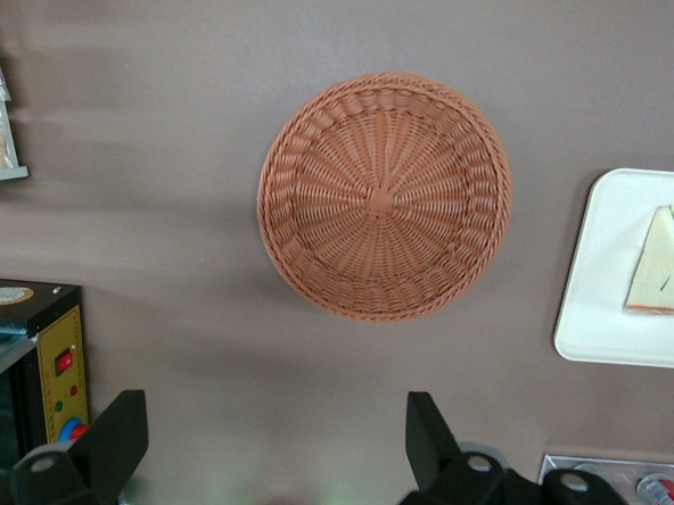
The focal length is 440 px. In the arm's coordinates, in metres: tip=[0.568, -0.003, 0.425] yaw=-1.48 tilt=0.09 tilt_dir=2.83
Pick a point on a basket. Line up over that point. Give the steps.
Basket: pixel (384, 196)
Where the gripper would land: (313, 217)
Error right in the image ≈ 0.088 m
Error up in the image ≈ 0.027 m
Image right, in the arm's axes = (cos(yaw), sin(yaw)) = (cos(-1.48), sin(-1.48)) = (0.091, -0.996)
Image up, in the arm's axes = (-sin(yaw), cos(yaw)) = (0.996, 0.091)
Move = error right × image right + error up × image up = 0.088 × (0.091, -0.996) + 0.027 × (0.996, 0.091) = (0.035, -0.085) m
New position = tip + move = (0.568, -0.003) + (0.035, -0.085) = (0.603, -0.088) m
Distance to move = √(0.035² + (-0.085)²) = 0.092 m
Lined up before the move (within 0.02 m)? 0.092 ≥ 0.02, so no
